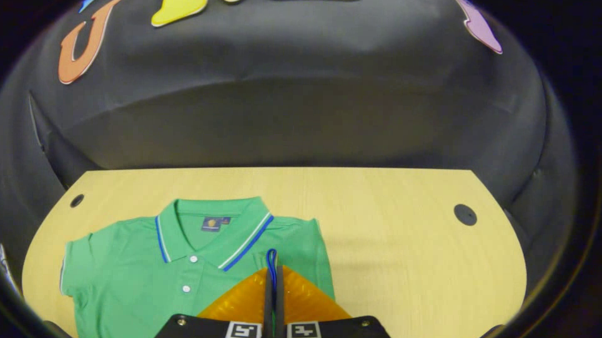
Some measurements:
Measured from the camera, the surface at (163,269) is 17.0 cm away.
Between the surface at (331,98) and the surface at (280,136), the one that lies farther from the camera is the surface at (280,136).
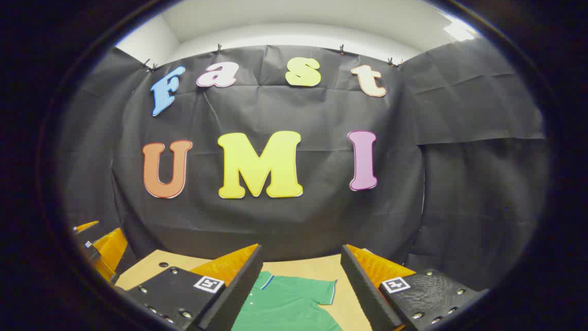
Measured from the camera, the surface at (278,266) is 58.2 cm away.
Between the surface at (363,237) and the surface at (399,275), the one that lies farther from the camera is the surface at (363,237).
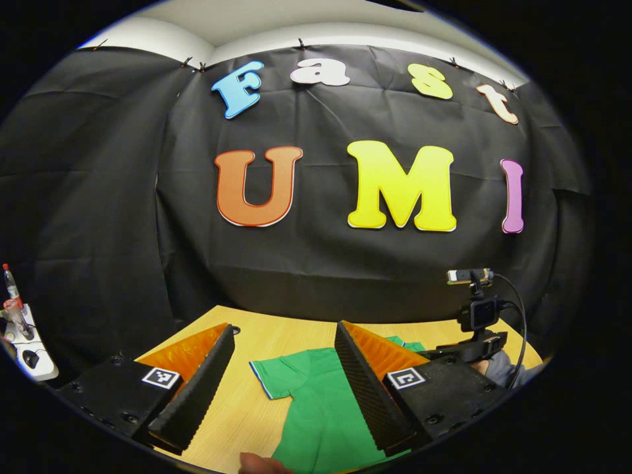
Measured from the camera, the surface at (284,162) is 64.5 cm away.
